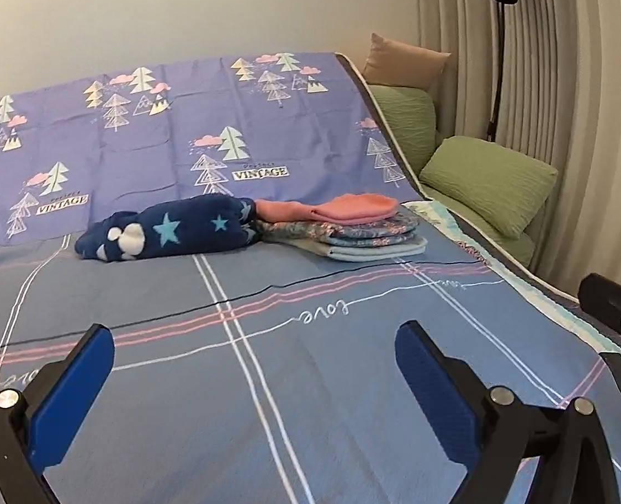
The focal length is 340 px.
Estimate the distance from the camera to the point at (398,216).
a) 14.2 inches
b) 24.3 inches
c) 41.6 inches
b) 24.3 inches
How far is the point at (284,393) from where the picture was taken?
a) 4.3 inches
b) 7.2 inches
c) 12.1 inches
c) 12.1 inches
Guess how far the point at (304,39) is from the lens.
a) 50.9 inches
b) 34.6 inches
a) 50.9 inches
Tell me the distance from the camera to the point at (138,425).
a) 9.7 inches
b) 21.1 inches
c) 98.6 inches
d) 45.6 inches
a) 9.7 inches
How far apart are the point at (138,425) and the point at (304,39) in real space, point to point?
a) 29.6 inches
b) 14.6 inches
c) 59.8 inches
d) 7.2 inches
c) 59.8 inches
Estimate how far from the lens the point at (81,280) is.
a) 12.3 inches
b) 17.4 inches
b) 17.4 inches
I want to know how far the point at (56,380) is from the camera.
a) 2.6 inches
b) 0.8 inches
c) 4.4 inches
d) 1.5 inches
a) 2.6 inches
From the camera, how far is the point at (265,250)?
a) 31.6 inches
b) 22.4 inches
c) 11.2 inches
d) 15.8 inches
b) 22.4 inches
